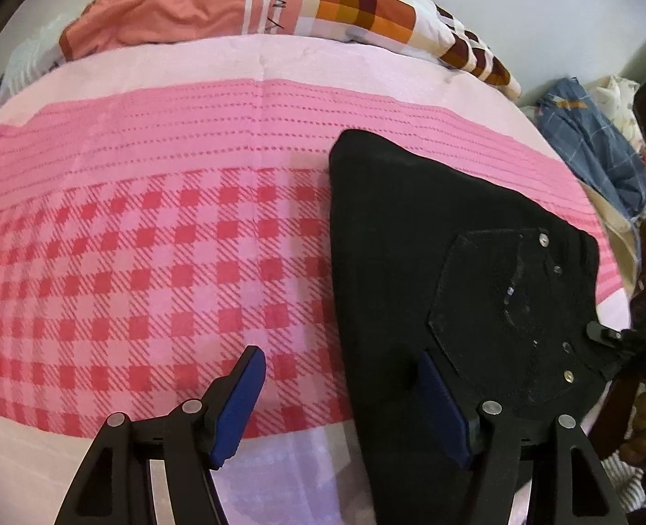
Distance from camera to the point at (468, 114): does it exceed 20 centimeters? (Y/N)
Y
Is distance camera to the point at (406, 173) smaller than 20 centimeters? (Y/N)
Y
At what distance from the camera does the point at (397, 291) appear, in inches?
5.4 inches
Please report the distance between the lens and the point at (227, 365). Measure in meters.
0.127 meters
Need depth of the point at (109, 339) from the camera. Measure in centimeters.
11.4 centimeters
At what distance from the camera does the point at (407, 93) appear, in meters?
0.297 meters
